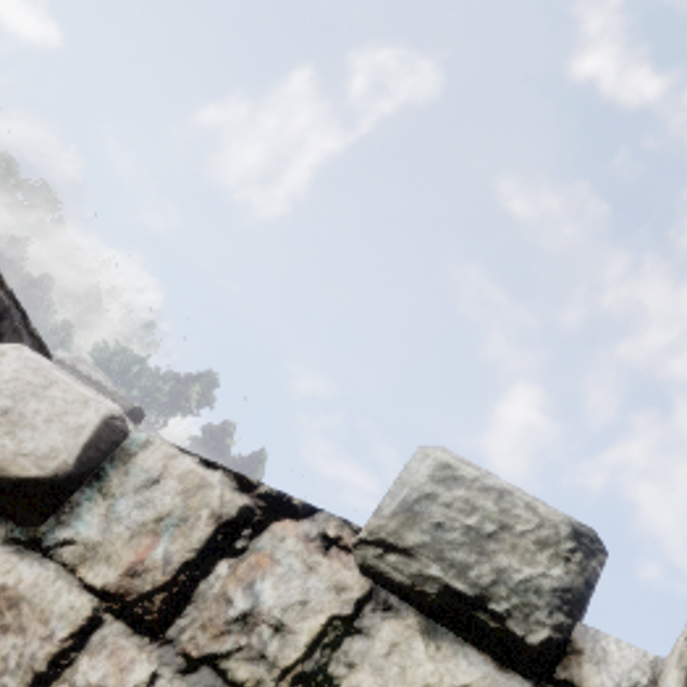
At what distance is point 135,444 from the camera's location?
2.85 metres

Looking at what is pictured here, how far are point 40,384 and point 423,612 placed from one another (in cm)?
146

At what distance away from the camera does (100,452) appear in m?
2.81

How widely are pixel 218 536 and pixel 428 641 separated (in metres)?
0.70

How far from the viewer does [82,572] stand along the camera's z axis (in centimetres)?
261

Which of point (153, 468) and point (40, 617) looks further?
point (153, 468)

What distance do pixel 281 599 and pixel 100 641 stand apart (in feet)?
1.59

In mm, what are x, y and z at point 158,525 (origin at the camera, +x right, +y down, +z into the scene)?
(-512, 531, 2667)

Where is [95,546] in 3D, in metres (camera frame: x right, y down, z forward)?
(-0.68, 0.58, 2.66)

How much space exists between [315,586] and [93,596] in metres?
0.62

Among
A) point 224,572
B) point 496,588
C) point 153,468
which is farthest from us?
point 153,468

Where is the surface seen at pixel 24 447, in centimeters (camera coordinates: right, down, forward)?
(-94, 31, 283)

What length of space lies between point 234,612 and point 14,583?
0.64 meters

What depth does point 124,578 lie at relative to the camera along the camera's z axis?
258 centimetres

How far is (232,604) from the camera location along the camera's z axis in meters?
2.49

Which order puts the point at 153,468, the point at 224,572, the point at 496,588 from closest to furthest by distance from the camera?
1. the point at 496,588
2. the point at 224,572
3. the point at 153,468

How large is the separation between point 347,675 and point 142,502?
83cm

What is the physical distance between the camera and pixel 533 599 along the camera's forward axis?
2.30 metres

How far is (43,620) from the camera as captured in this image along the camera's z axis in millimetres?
2545

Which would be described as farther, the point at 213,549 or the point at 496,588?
the point at 213,549

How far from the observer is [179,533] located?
2.64m

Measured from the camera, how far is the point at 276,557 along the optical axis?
2.55 meters

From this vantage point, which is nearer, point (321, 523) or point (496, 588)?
point (496, 588)
